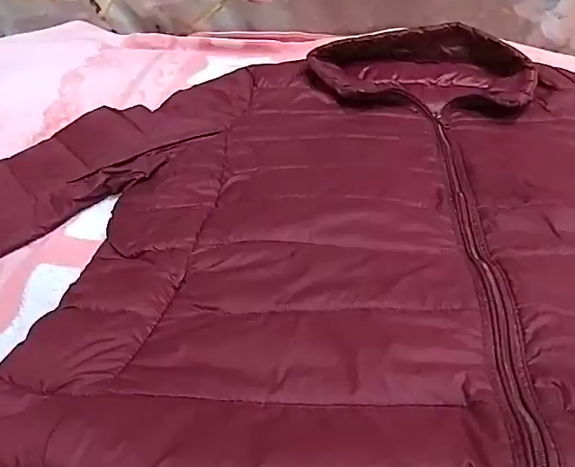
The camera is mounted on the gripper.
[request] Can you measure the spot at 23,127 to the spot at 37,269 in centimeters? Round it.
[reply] Roughly 26cm in a straight line.
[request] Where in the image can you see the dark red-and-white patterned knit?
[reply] This image doesn't seem to have a dark red-and-white patterned knit in it.
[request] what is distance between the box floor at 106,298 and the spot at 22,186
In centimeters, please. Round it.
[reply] I'd need a view that shows the box floor, and this one doesn't.
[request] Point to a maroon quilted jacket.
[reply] 348,312
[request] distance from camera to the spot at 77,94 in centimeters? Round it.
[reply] It's 58cm away.
